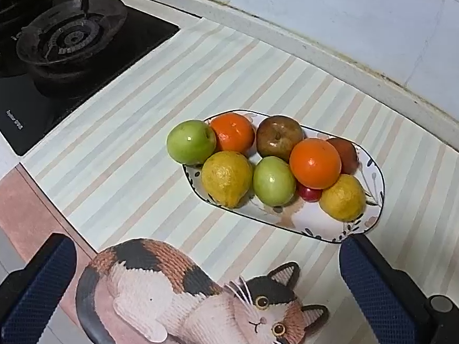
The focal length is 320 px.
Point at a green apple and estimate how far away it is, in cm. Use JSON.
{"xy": [190, 143], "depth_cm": 38.2}
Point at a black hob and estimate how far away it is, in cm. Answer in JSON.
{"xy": [33, 55], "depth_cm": 58.1}
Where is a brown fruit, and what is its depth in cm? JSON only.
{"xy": [278, 133], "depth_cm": 40.0}
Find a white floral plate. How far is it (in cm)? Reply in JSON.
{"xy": [301, 216], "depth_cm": 39.2}
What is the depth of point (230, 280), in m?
0.359
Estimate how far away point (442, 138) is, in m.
0.451
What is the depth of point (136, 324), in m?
0.331
